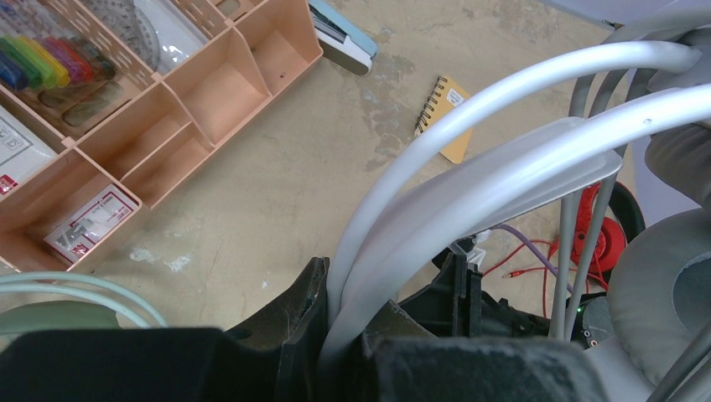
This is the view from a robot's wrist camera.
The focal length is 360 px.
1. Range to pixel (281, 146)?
approximately 413 mm
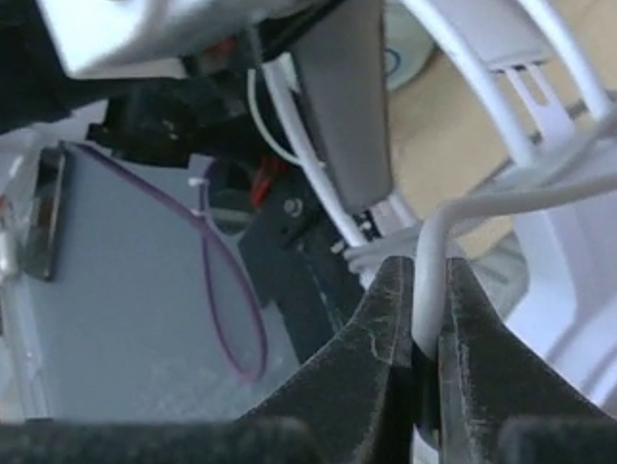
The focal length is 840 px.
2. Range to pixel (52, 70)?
approximately 234 mm
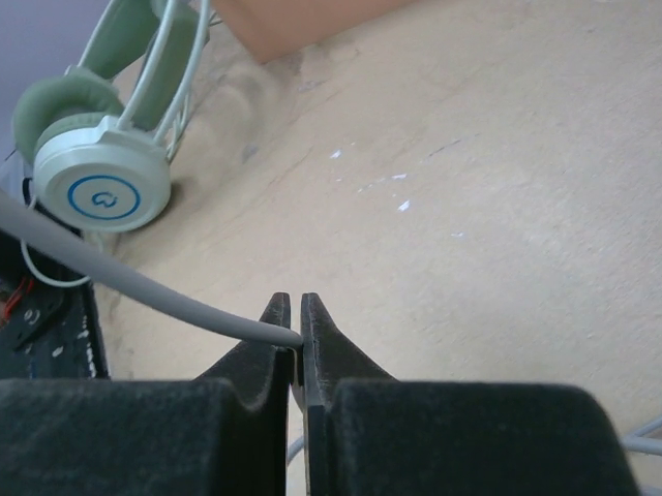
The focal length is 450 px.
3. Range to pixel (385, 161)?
approximately 282 mm
